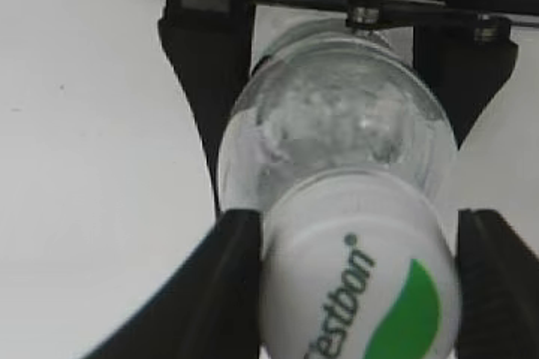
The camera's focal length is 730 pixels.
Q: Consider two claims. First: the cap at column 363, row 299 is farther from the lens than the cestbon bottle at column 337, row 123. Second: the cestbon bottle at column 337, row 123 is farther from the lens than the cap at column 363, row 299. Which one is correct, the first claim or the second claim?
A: The second claim
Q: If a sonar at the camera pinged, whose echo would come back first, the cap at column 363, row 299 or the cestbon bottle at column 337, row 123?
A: The cap
